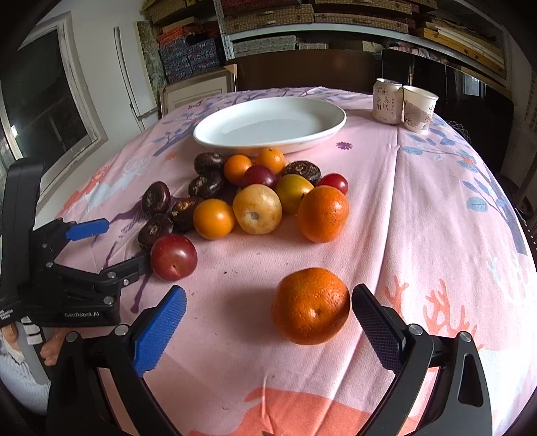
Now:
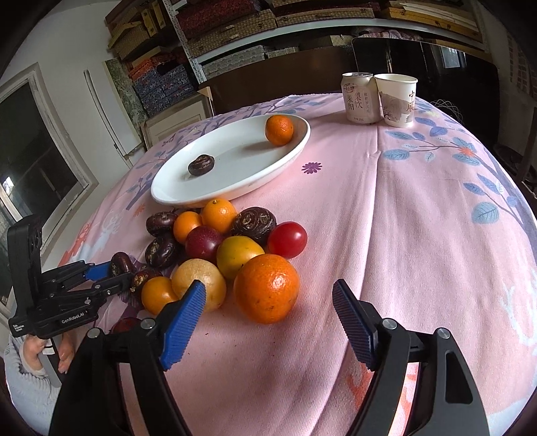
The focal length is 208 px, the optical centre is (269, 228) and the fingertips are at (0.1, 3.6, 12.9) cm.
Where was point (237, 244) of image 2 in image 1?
[298, 180]
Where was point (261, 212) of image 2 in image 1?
[311, 165]
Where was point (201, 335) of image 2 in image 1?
[253, 255]
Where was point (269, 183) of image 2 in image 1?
[309, 149]
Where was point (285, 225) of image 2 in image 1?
[332, 175]
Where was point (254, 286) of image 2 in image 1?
[323, 202]
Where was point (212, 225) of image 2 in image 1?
[267, 167]
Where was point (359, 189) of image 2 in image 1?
[383, 167]
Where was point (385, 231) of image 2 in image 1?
[402, 198]
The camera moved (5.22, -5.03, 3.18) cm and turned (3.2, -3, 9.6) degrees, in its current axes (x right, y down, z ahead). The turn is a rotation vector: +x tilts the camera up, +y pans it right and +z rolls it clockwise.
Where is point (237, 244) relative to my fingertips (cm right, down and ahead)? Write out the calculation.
Match in image 1: (298, 180)
Lens distortion: small
Corrected for the turn = (298, 180) rotated by (-3.2, 3, -9.6) degrees = (301, 187)
Disparity in x = 301 − 237 = 64 px
Pixels from centre = 301 − 269 = 32 px
Depth = (focal length × move right − pixels from centre × move ahead) ÷ disparity = (208 × 5.22 − 32 × 3.18) ÷ 64 = (1085.76 − 101.76) ÷ 64 = 984 ÷ 64 = 15.4 cm
Right of the camera = (x − centre x) × depth ÷ focal length = (237 − 269) × 15.4 ÷ 208 = -2.4 cm
Down from the camera = (y − centre y) × depth ÷ focal length = (244 − 228) × 15.4 ÷ 208 = 1.2 cm
From the fingertips = (right, down, depth) − fingertips = (-2.4, 1.2, 15.4) − (0.1, 3.6, 12.9) = (-2.5, -2.4, 2.5) cm
Between the fingers? no
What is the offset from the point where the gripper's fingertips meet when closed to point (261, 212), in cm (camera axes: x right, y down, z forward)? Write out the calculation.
Match in image 1: (311, 165)
Lens distortion: small
Corrected for the turn = (311, 165) rotated by (-3.2, 3, -9.6) degrees = (312, 170)
Disparity in x = 312 − 261 = 51 px
Pixels from centre = 312 − 269 = 43 px
Depth = (focal length × move right − pixels from centre × move ahead) ÷ disparity = (208 × 5.22 − 43 × 3.18) ÷ 51 = (1085.76 − 136.74) ÷ 51 = 949.02 ÷ 51 = 18.6 cm
Right of the camera = (x − centre x) × depth ÷ focal length = (261 − 269) × 18.6 ÷ 208 = -0.7 cm
Down from the camera = (y − centre y) × depth ÷ focal length = (212 − 228) × 18.6 ÷ 208 = -1.4 cm
From the fingertips = (right, down, depth) − fingertips = (-0.7, -1.4, 18.6) − (0.1, 3.6, 12.9) = (-0.8, -5.0, 5.7) cm
Between the fingers? no
